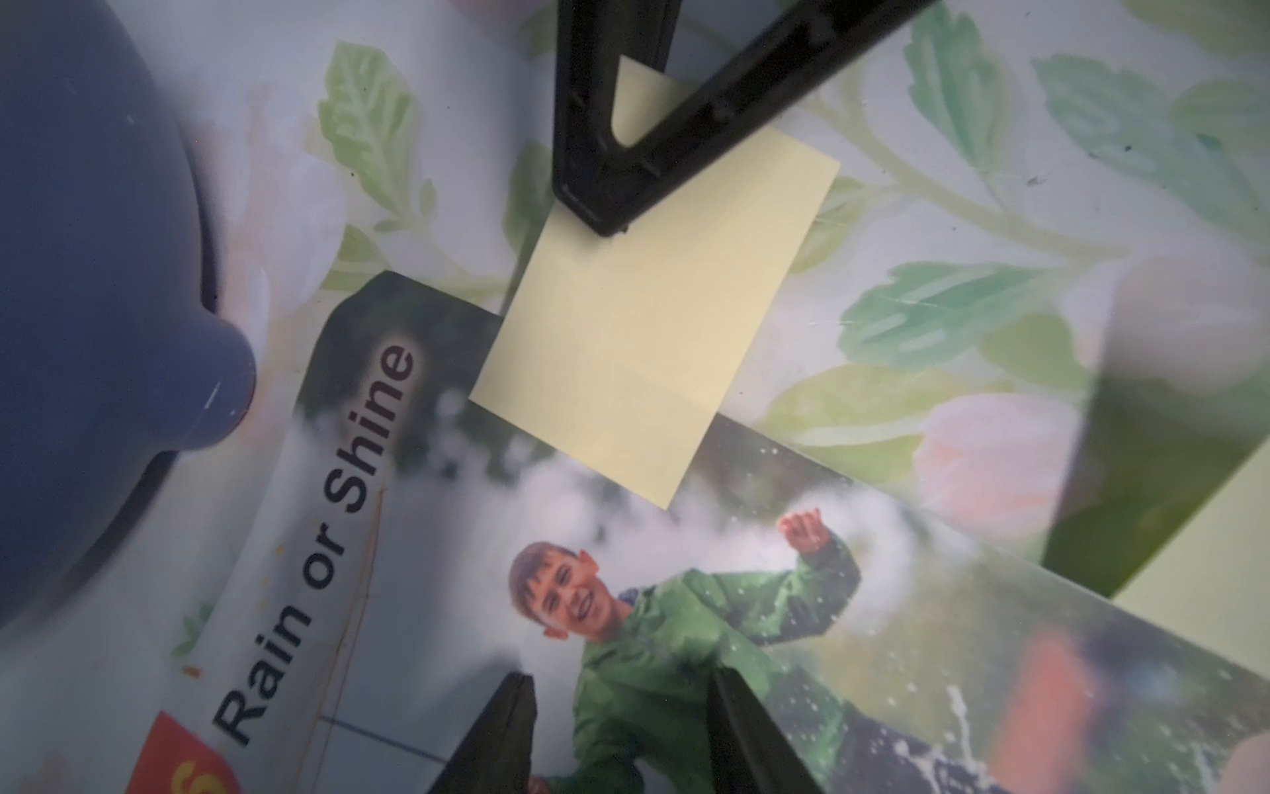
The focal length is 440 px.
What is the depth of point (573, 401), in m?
0.11
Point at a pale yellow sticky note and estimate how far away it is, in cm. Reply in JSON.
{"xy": [637, 312], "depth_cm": 11.1}
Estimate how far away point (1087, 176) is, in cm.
10.8
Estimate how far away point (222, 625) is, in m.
0.12
